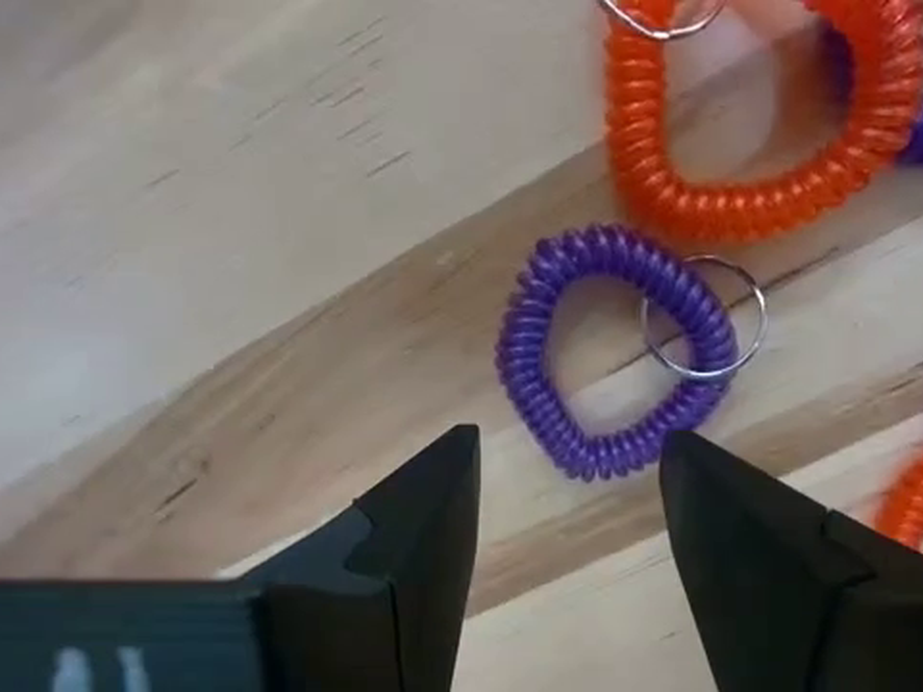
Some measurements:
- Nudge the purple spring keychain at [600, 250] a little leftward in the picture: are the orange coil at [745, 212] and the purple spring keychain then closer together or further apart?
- further apart
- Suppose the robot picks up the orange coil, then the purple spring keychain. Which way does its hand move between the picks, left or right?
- left
